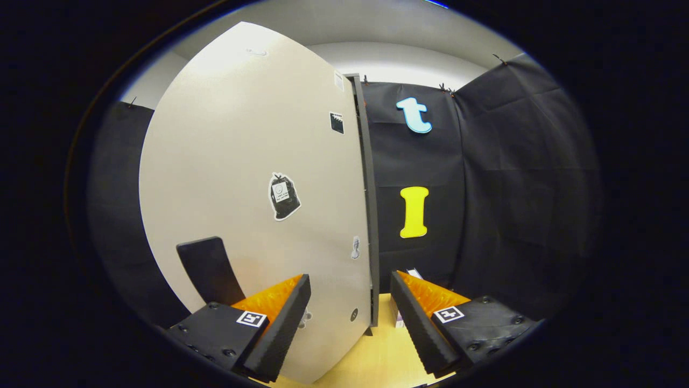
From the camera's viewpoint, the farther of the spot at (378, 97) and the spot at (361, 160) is the spot at (378, 97).
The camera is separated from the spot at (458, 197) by 0.838 m.
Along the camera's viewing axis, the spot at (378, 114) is 0.810 m out.
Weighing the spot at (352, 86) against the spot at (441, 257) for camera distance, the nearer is the spot at (352, 86).
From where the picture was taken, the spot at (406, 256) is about 0.860 m away.
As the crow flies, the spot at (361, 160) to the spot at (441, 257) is 0.856 m.
